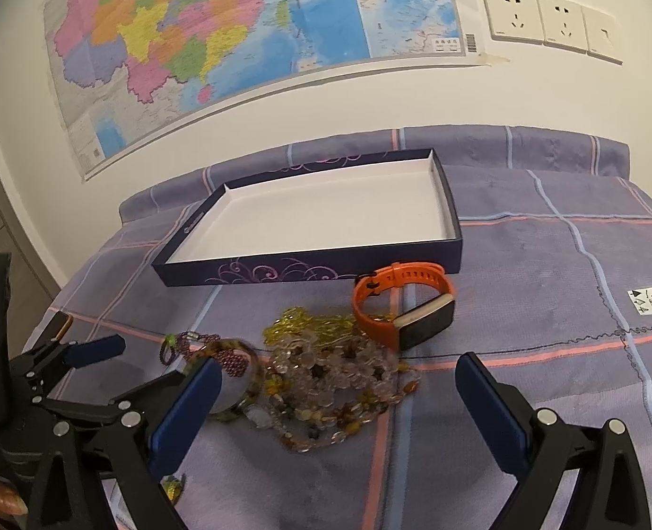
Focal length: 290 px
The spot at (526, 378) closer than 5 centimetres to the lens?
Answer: no
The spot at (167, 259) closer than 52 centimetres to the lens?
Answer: yes
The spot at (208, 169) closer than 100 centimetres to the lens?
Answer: yes
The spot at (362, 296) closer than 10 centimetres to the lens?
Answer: no
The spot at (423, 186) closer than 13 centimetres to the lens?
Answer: no
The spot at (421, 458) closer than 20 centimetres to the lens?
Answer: yes
